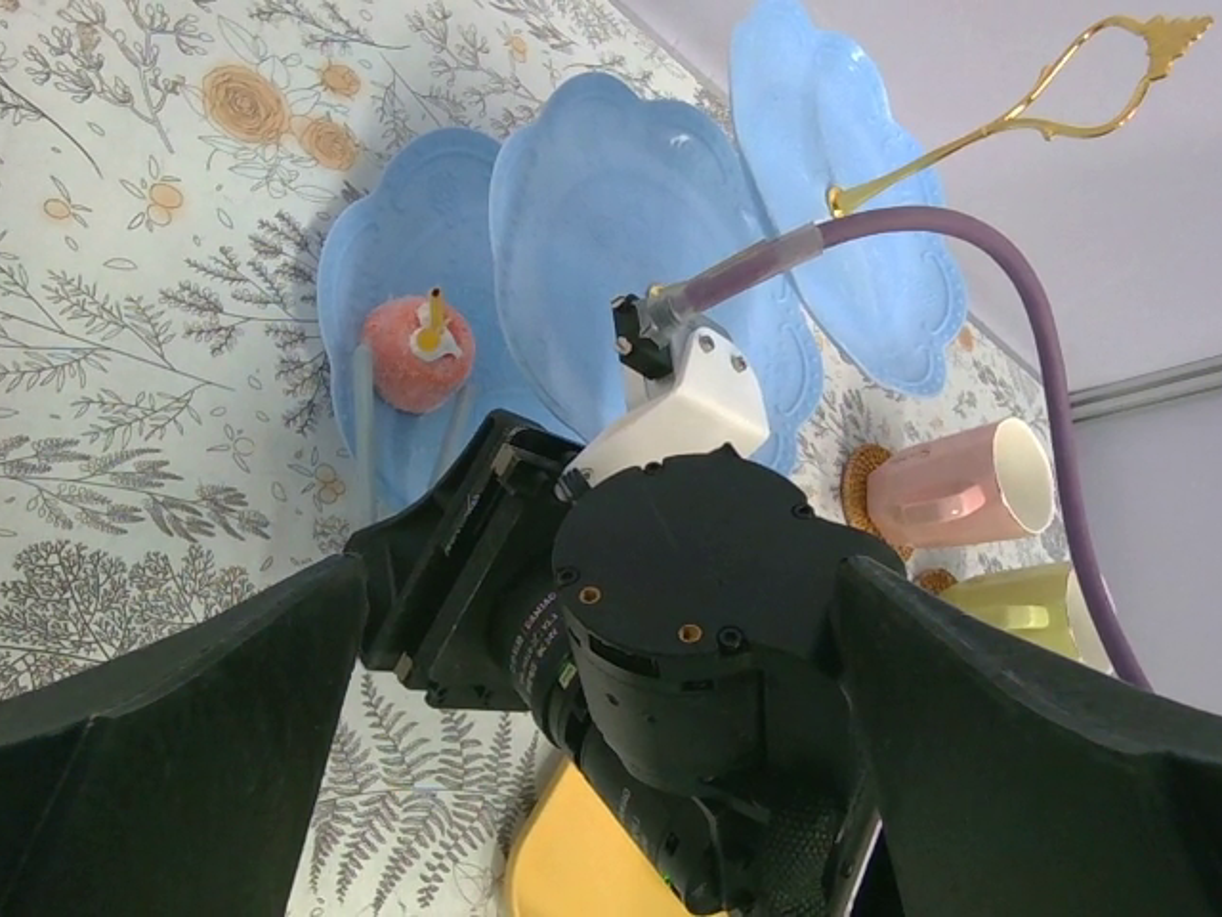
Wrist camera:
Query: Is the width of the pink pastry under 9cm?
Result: yes
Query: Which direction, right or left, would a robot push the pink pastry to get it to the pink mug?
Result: right
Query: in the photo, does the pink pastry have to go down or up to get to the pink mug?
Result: down
